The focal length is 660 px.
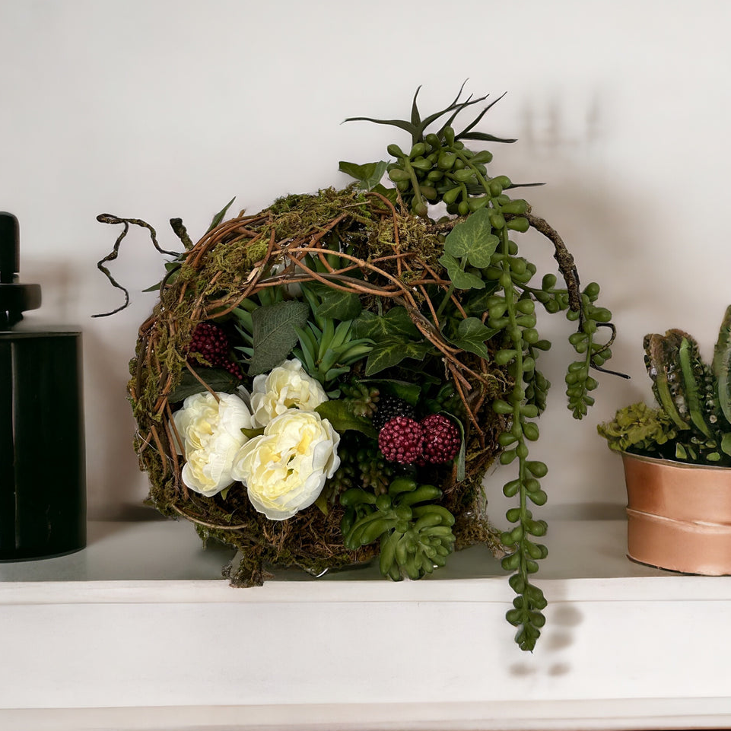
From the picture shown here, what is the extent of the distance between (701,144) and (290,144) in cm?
48

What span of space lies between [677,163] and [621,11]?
19 cm

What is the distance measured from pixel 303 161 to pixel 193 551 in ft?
1.47

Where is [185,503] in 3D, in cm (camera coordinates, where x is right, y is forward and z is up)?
(-16, 58, -12)

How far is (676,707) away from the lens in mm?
643

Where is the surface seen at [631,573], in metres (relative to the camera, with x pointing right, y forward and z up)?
(0.24, 0.59, -0.18)

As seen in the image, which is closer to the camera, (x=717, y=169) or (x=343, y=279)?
(x=343, y=279)

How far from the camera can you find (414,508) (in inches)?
21.6

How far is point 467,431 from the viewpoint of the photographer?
0.56m

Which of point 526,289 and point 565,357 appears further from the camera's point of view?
point 565,357

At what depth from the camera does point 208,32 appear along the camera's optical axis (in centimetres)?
76

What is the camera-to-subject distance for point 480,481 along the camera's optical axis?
592mm

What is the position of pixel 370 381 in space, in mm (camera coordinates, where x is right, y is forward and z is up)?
(4, 554, -13)

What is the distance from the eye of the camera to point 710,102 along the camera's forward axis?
78 cm

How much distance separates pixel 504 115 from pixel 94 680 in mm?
710

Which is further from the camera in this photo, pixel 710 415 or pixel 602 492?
pixel 602 492

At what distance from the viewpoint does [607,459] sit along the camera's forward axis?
31.5 inches

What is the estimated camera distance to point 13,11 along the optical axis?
764 mm

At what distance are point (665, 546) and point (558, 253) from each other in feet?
0.91

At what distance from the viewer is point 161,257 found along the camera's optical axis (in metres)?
0.77

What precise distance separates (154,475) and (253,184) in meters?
0.36
